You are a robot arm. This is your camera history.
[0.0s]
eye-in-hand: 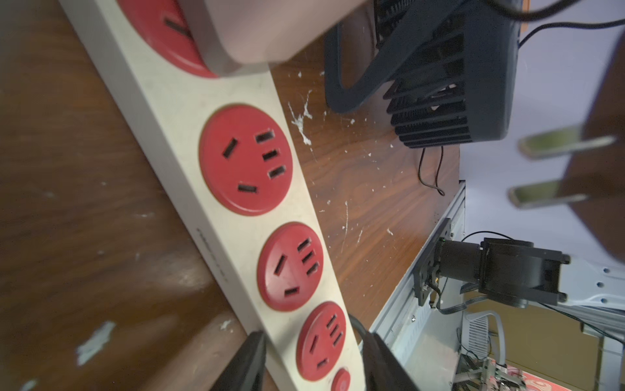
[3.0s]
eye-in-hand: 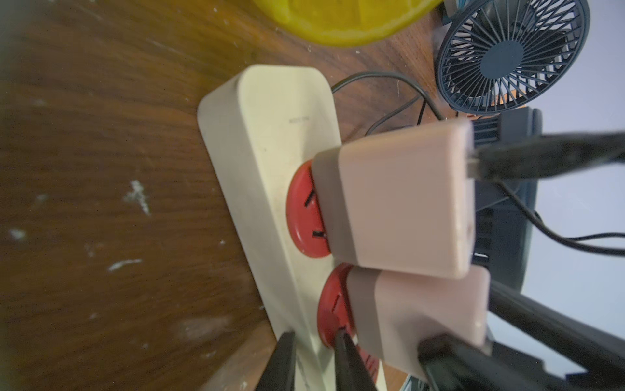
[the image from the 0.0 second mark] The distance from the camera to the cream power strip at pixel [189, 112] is 2.7 inches.
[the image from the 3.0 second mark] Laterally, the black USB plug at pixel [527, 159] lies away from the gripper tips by 2.1 inches to the right.
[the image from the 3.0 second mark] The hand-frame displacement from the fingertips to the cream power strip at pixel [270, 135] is 0.6 inches to the left, 3.0 inches up and 0.6 inches forward.
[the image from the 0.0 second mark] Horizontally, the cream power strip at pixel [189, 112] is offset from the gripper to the left.
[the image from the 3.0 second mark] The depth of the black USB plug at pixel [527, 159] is 2.2 inches.
